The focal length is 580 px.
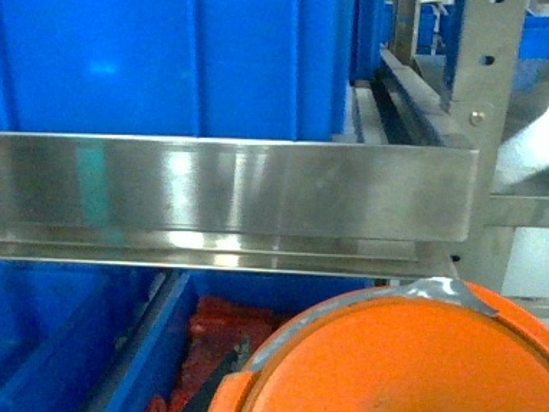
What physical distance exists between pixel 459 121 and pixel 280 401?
485 mm

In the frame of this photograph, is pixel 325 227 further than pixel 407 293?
Yes

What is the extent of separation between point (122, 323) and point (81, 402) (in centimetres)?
21.1

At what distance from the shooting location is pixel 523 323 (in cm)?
6.6

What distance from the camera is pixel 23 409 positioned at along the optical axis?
2.601ft

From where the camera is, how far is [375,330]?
65 millimetres

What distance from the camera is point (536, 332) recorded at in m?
0.07

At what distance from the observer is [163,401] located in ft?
2.72

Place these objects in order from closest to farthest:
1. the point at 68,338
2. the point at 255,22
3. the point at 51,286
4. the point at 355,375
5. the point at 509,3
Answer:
the point at 355,375 < the point at 255,22 < the point at 509,3 < the point at 68,338 < the point at 51,286

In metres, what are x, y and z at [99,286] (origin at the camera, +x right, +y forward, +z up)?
(-0.313, 1.049, -0.146)

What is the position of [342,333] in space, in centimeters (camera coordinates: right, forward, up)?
(0.8, 6.6, -1.5)

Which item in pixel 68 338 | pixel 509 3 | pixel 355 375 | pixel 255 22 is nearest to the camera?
pixel 355 375

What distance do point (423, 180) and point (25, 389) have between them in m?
0.65

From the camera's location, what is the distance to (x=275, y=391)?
65 mm

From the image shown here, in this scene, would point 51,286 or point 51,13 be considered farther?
point 51,286

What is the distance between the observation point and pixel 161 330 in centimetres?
89.6

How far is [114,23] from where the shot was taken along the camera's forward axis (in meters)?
0.38

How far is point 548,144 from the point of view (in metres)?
0.76

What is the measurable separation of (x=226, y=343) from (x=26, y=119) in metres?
0.64

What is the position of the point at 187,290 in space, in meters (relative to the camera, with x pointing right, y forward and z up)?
(-0.155, 1.040, -0.154)

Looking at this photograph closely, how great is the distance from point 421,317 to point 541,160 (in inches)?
28.63

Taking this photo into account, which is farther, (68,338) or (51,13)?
(68,338)

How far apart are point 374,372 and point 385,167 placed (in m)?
0.34
